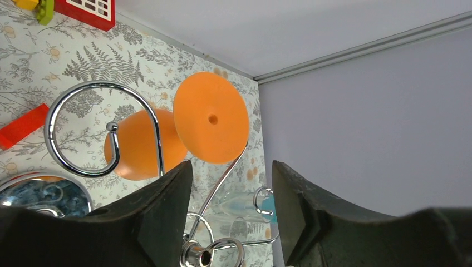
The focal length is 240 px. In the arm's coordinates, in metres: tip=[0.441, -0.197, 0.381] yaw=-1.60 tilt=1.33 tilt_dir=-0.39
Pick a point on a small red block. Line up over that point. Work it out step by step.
Small red block: at (30, 122)
Where the gripper would land: (40, 185)
Error right in the image ~ -0.027 m
Error up in the image ~ 0.090 m
Image right, in the arm's axes = (cos(yaw), sin(yaw)) = (cos(-1.60), sin(-1.60)) = (-0.029, -1.000)
Image up, in the arm's axes = (-sin(yaw), cos(yaw)) = (1.000, -0.029)
Move = error right * image right + error up * image up = -0.027 * (-0.029, -1.000) + 0.090 * (1.000, -0.029) = (0.091, 0.024) m
Target = tip + move = (0.441, -0.197) + (0.091, 0.024) = (0.532, -0.173) m
Length of the move = sqrt(0.091**2 + 0.024**2) = 0.094 m
Lined up before the move (within 0.02 m)? 0.094 >= 0.02, so no
